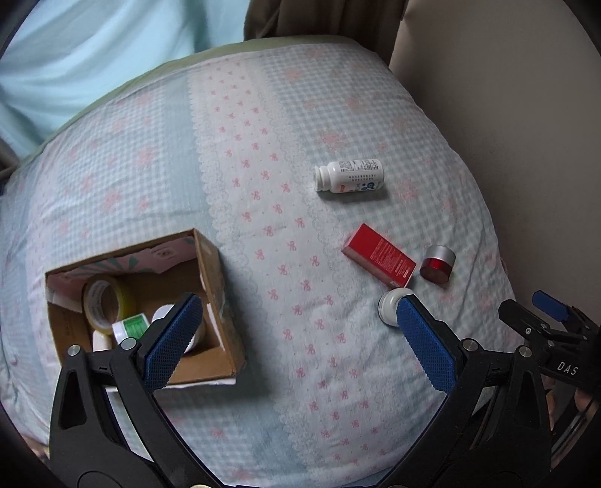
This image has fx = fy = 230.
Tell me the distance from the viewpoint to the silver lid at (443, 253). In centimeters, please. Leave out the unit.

30.3

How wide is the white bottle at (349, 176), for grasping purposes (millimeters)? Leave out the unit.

48

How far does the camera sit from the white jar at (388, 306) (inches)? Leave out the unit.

11.1

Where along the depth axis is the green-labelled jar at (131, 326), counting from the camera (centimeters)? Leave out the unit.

22.4

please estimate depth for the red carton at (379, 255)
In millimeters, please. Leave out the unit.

304

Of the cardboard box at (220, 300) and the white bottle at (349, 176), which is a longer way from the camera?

white bottle

